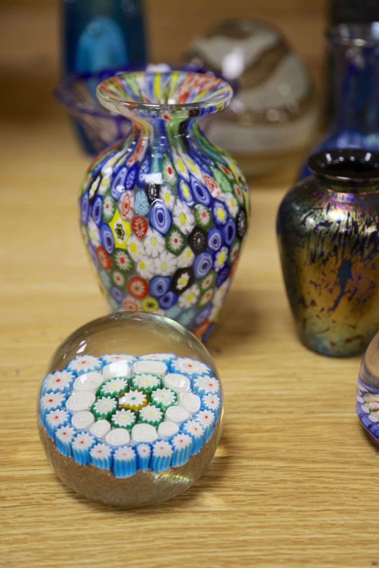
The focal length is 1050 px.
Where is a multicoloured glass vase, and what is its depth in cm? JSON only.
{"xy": [165, 200], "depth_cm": 41.2}
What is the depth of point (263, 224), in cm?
57.4
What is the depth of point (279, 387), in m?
0.43
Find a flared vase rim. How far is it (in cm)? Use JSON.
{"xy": [168, 106], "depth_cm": 40.5}
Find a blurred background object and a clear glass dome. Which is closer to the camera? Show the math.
Blurred background object: at (259, 93), depth ~ 58.3 cm
Clear glass dome: at (129, 409), depth ~ 37.3 cm
Depths: 37.3 < 58.3
Closer: clear glass dome
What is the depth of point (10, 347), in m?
0.46
